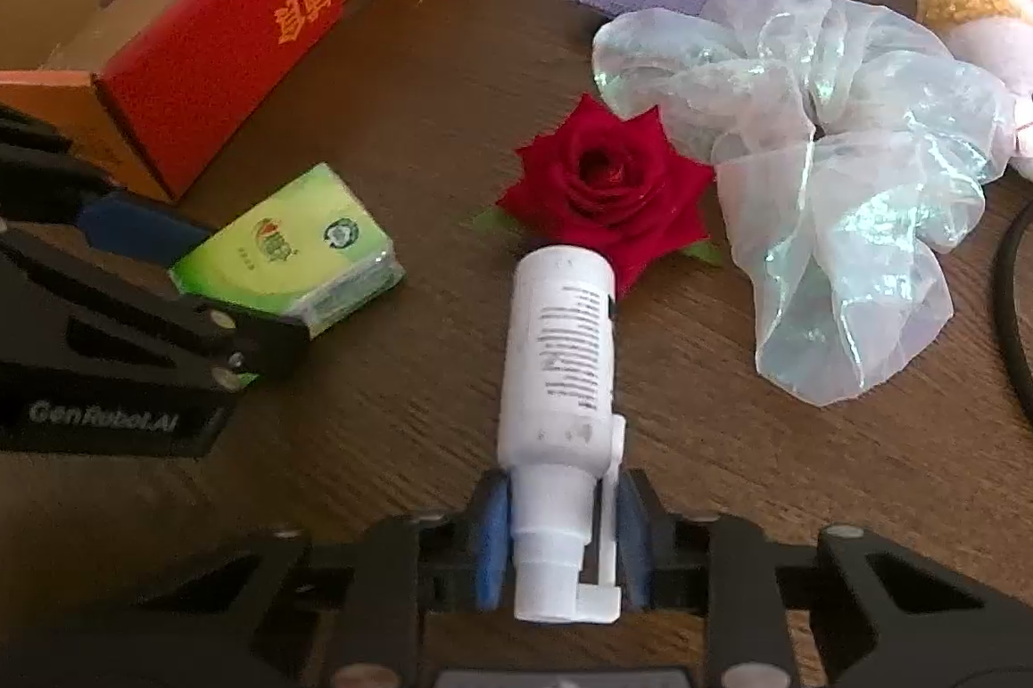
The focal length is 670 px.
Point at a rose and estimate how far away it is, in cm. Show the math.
Pixel: (609, 184)
Edge pixels: (551, 131), (667, 256)
Size in pixels = sqrt((667 - 551)^2 + (256 - 131)^2) = 171 px
Actual size ≈ 5.1 cm
Depth = focal length * actual size / size in pixels = 670 * 5.1 / 171 = 20.0 cm
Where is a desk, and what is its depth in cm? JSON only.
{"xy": [384, 61], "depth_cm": 26.7}
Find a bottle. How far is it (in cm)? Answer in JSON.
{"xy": [558, 399], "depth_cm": 14.2}
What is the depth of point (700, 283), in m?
0.202
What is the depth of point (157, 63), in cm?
19.0
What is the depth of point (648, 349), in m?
0.192
